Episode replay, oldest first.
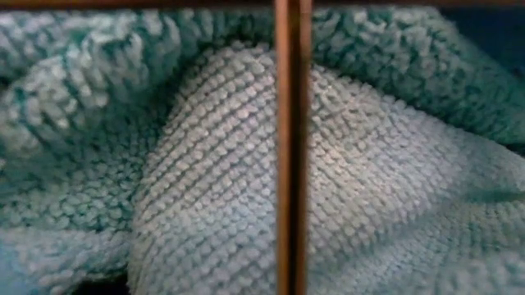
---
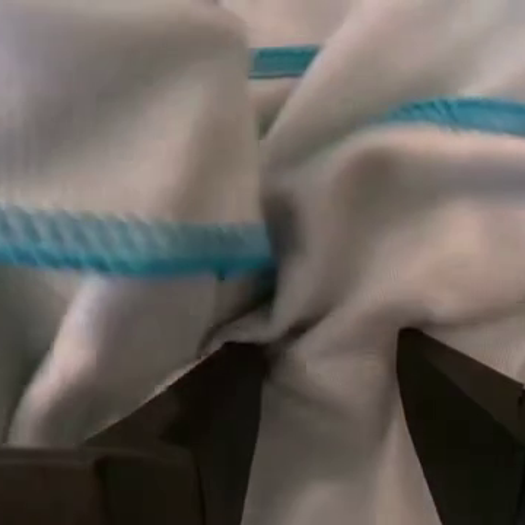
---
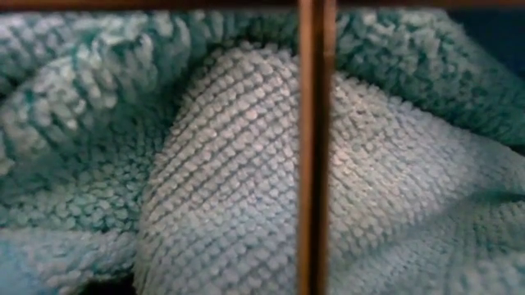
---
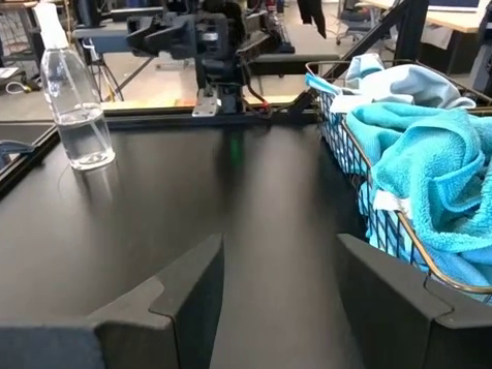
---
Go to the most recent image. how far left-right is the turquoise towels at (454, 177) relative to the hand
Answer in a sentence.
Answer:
Lining my fingers up with the turquoise towels at (454, 177) takes a sideways move of 135 mm right.
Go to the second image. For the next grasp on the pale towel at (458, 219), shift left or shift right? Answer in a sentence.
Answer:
To grasp the pale towel at (458, 219), the jaws have to slide right.
